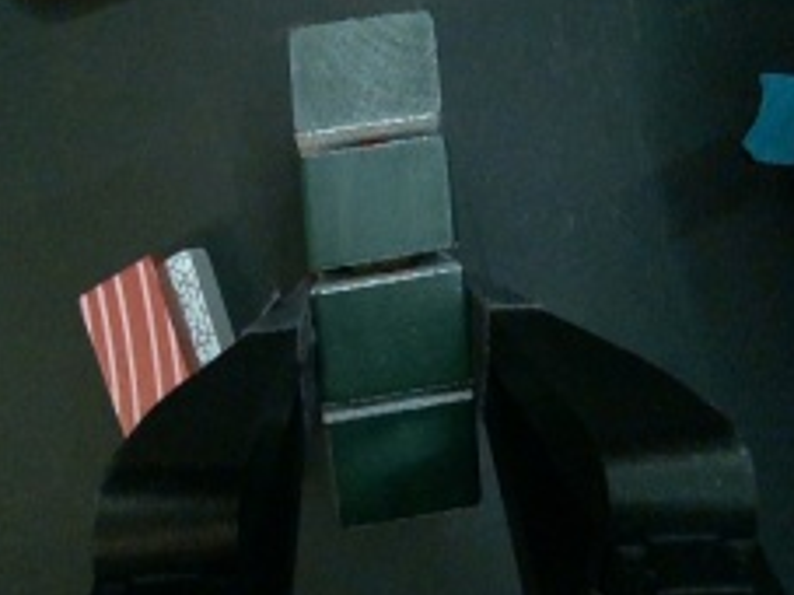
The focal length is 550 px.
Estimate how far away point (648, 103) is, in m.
0.171
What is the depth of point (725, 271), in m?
0.171
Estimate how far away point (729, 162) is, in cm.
17.1
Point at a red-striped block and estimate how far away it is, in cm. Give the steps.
Position in the image: (138, 344)
Endpoints: (98, 361), (175, 329)
Size in pixels = √((175 − 98)² + (361 − 329)²) = 83 px
Physical size ≈ 2.2 cm
Distance from the camera = focal length × physical size / size in pixels = 550 × 2.2 / 83 = 14.6 cm
